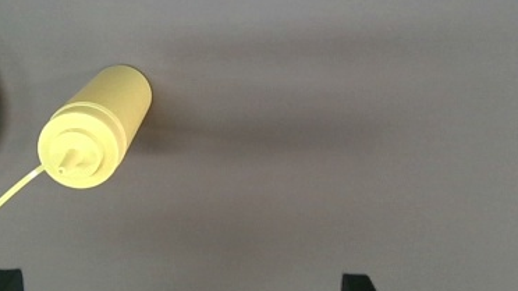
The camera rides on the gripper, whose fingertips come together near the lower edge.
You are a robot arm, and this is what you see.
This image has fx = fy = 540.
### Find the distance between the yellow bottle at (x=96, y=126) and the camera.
395 mm

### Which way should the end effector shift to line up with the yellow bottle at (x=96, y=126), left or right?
Left

